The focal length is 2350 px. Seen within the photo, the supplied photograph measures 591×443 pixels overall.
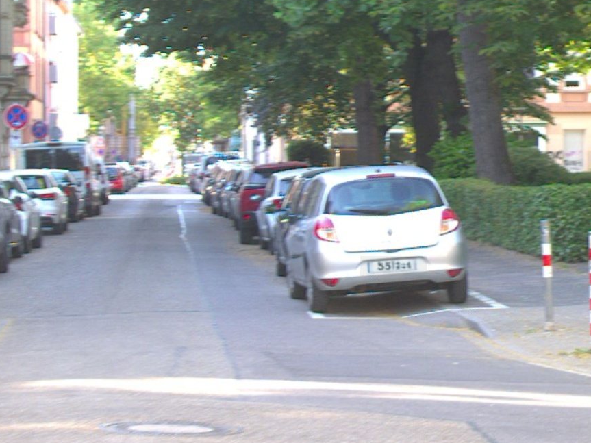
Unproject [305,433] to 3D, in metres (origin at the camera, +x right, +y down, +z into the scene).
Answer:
(0.05, 1.12, 12.47)

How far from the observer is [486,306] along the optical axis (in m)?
23.8

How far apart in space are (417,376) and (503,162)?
27622 mm

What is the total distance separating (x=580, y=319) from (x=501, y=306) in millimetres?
2394

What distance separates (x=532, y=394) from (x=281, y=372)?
6.79ft

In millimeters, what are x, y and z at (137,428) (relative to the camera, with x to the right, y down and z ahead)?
(-843, 1097, 12610)

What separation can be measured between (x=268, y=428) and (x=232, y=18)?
5096cm

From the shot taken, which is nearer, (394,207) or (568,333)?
(568,333)

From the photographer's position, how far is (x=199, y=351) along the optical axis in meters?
18.3

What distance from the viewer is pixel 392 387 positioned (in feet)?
51.0

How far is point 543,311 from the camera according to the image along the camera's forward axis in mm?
22716

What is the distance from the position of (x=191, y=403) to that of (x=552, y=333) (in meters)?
7.60

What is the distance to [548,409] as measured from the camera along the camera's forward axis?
14.4 m

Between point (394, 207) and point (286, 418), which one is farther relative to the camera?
point (394, 207)

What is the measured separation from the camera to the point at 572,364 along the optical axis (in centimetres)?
1833

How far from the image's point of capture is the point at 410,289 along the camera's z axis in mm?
24772

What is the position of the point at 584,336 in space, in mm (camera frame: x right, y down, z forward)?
(2516, 996, 20395)

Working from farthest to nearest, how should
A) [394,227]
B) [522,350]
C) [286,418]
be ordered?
[394,227] → [522,350] → [286,418]

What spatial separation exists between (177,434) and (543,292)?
45.8 ft

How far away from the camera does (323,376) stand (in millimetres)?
16484

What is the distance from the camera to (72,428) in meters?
12.5

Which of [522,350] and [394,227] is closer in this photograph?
[522,350]

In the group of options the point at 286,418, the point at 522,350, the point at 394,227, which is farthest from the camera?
the point at 394,227
